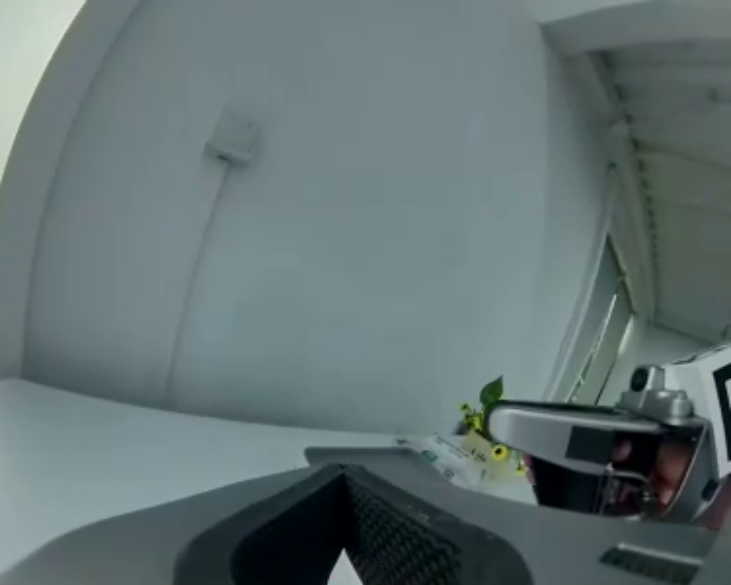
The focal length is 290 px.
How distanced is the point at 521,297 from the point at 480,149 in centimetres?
61.7

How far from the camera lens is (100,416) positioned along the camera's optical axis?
0.320m

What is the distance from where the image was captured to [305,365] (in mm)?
657

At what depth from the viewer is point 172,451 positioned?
0.329 m

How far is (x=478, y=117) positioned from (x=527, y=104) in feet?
1.107

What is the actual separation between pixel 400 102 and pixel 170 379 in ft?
2.637

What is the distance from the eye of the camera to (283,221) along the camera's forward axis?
1.877ft

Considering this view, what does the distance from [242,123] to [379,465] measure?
0.672 m

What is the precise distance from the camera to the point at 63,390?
0.323 m

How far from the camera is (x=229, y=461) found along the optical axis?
0.363m

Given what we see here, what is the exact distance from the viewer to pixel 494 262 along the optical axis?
994mm

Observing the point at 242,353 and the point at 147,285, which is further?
the point at 242,353

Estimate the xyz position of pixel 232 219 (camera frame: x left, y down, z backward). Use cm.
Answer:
(24.5, -14.2, -51.7)

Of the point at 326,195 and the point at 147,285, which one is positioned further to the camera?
the point at 326,195

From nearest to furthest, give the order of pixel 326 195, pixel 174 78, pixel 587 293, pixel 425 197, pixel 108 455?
pixel 108 455 < pixel 174 78 < pixel 326 195 < pixel 425 197 < pixel 587 293

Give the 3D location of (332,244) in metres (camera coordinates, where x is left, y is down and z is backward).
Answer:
(0.071, -0.105, -0.641)

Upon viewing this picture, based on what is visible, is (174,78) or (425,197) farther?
(425,197)

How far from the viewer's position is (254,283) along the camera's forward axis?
1.839 ft

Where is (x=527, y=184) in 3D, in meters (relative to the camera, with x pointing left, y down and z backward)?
(-0.602, -0.410, -1.028)

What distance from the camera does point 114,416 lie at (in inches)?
13.23

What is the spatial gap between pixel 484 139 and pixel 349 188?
0.516 m

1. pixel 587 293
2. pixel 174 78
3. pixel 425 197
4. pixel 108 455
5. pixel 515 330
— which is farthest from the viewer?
pixel 587 293

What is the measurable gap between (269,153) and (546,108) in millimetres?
1156
